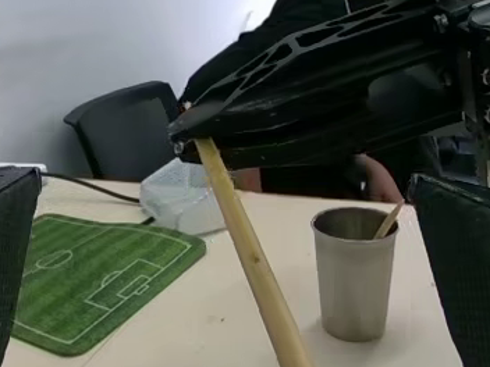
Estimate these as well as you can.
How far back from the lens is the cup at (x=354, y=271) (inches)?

Along the camera's viewing axis, the cup at (x=354, y=271) is 14.8 in out.

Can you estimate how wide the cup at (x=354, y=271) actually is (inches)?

The width of the cup at (x=354, y=271) is 2.0 in.

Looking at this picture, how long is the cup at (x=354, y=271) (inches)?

End to end, the cup at (x=354, y=271) spans about 3.8 in.

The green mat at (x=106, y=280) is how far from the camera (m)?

The range from the camera to the green mat at (x=106, y=280) is 0.507 m.

